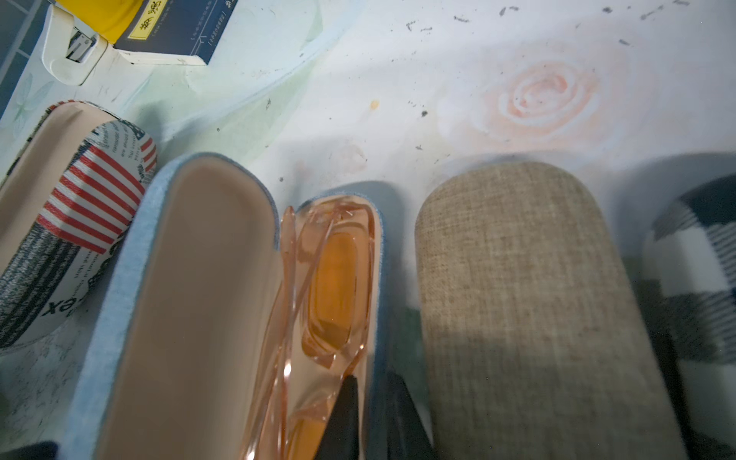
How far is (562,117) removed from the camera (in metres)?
0.123

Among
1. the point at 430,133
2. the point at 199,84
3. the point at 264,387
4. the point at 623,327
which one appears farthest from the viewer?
the point at 199,84

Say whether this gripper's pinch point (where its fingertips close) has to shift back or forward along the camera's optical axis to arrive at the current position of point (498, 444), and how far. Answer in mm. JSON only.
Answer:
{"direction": "back", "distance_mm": 27}

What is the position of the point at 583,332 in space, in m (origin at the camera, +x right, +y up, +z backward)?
(0.058, -0.024, -0.069)

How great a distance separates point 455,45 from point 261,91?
141 millimetres

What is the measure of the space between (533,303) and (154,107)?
326 millimetres

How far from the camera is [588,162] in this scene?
11.5 centimetres

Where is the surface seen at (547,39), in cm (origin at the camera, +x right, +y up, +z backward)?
(9.4, 9.6, -13.5)

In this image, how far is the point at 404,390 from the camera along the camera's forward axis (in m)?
0.083

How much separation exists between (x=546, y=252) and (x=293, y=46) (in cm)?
21.6

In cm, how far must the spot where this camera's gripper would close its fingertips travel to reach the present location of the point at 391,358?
2.8

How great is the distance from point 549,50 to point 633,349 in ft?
0.447

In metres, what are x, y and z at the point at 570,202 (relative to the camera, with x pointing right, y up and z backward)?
(0.063, 0.010, -0.080)

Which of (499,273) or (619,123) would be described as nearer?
(499,273)

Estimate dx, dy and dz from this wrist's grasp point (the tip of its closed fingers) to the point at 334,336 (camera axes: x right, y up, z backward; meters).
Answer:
(-0.015, 0.010, -0.015)

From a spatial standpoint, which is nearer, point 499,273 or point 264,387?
point 499,273

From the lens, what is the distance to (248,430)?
102 millimetres

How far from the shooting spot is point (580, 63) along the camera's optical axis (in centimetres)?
12.7

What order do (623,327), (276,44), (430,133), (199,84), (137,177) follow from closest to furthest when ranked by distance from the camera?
(623,327) < (430,133) < (137,177) < (276,44) < (199,84)

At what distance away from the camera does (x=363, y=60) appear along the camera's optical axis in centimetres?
17.2

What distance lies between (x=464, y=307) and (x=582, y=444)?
0.129 ft

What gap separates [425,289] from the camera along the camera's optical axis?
0.089 meters

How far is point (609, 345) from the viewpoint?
0.221 ft

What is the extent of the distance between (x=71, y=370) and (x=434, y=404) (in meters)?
0.266

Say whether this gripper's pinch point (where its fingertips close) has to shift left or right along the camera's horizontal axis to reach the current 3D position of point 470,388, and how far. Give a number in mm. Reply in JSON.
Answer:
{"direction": "right", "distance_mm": 28}

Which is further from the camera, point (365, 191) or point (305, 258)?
point (365, 191)

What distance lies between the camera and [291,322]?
11.6 centimetres
